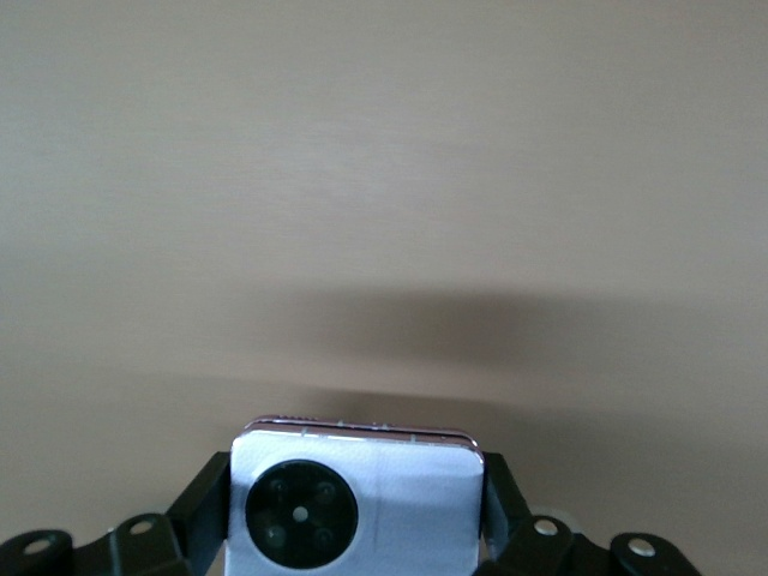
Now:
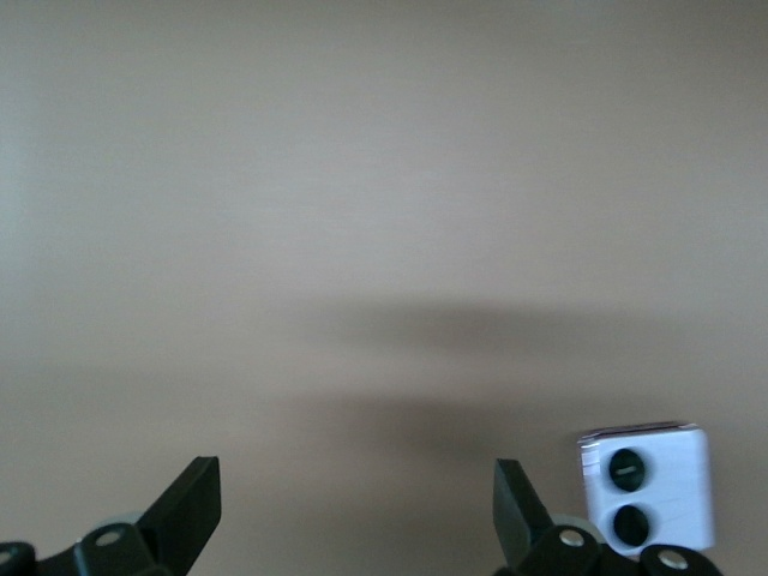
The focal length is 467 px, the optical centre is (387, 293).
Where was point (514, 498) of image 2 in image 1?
on the gripper
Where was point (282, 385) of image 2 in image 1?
[142, 353]
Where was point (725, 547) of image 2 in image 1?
out of view
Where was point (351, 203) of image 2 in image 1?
[247, 58]
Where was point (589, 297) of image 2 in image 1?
[630, 217]
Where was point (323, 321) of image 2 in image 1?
[204, 251]
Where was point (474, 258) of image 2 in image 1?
[445, 151]
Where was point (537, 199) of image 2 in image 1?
[549, 53]
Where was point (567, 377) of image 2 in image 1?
[589, 347]
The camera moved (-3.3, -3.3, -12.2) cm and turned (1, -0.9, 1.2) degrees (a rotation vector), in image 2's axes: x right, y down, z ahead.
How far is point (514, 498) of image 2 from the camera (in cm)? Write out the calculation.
Same point in image 1: it moves with the camera, so can't triangulate
Estimated depth: about 12.3 cm
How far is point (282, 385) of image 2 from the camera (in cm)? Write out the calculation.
Same point in image 1: (142, 353)
Lens distortion: small
Corrected for the turn = (142, 353) rotated by (-1, 0.9, -1.2) degrees = (152, 366)
Disparity in x = 152 - 282 = -130 px
Pixels from centre = 152 - 387 = -235 px
Depth = (focal length * move right - pixels from centre * move ahead) / disparity = (467 * (-3.3) - (-235) * (-12.2)) / (-130) = (-1541.1 - 2867) / (-130) = -4408.1 / (-130) = 33.9 cm
